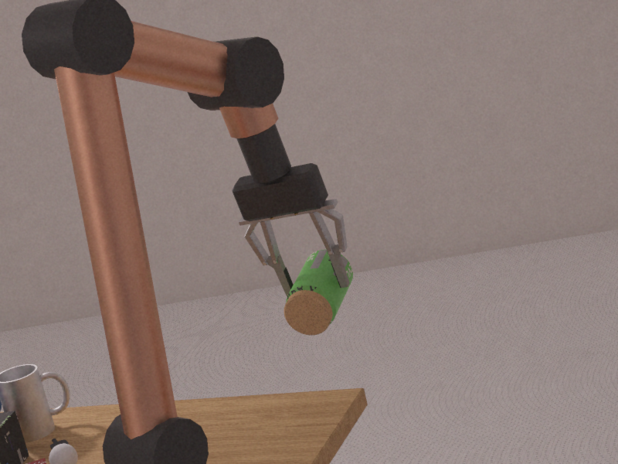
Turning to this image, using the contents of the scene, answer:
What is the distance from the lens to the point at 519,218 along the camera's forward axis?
17.056 ft

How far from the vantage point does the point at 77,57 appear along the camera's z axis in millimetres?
1348

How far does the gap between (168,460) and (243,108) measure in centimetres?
42.1

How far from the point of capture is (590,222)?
5163 mm

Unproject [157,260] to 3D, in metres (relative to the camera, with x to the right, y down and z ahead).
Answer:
(-0.639, 0.119, 5.472)

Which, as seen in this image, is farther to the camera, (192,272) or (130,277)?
(192,272)

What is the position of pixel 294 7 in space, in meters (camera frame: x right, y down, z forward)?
(-0.056, -0.876, 5.073)

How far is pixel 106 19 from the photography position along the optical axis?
1.370 meters

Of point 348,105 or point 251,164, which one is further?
point 348,105

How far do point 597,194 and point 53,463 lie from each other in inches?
144.01

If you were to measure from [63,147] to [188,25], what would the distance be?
74.8 cm

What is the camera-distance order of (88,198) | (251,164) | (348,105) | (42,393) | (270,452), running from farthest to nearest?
(348,105)
(42,393)
(270,452)
(251,164)
(88,198)

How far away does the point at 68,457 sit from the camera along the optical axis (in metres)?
1.820

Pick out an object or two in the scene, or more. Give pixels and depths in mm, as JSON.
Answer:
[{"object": "jar", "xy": [316, 295], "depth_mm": 1631}]

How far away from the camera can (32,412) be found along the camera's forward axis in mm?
1968

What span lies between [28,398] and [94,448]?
14.2 centimetres

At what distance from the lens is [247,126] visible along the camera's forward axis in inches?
61.28

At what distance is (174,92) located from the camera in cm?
524.4
